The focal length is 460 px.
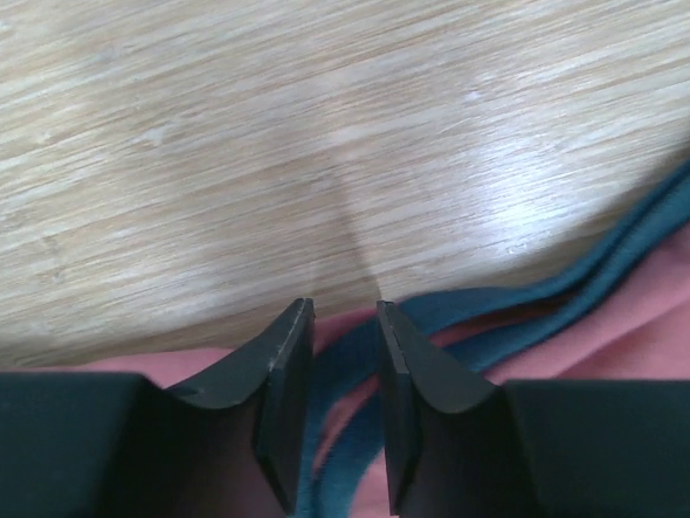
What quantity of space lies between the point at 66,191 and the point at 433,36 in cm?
13.1

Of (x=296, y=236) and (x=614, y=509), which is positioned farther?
(x=296, y=236)

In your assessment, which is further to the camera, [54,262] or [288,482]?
[54,262]

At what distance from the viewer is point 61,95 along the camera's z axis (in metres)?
0.148

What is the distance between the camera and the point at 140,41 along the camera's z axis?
143 mm

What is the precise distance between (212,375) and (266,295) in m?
0.077

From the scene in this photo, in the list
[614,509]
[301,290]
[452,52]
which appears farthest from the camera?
[301,290]

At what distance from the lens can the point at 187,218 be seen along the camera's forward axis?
15.5 cm

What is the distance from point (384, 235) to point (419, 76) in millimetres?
51

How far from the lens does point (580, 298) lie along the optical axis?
0.145 metres

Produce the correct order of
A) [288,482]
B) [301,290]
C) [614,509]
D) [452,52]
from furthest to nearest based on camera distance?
[301,290] → [452,52] → [288,482] → [614,509]

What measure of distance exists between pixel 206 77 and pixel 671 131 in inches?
5.79

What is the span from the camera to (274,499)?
0.086 meters

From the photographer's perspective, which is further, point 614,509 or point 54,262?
point 54,262

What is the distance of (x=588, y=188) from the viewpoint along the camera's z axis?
14.6cm

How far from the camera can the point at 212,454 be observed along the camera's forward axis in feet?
0.174

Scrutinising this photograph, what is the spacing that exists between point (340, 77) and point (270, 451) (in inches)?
4.35

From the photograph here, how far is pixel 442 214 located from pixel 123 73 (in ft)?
0.369

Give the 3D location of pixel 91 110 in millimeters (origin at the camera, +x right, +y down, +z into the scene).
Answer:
(-83, -49, 149)

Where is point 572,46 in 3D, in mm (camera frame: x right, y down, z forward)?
(69, -64, 136)

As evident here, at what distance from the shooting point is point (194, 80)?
0.476ft

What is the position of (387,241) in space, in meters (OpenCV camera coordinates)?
(0.014, -0.006, 0.153)

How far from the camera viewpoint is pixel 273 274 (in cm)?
15.8
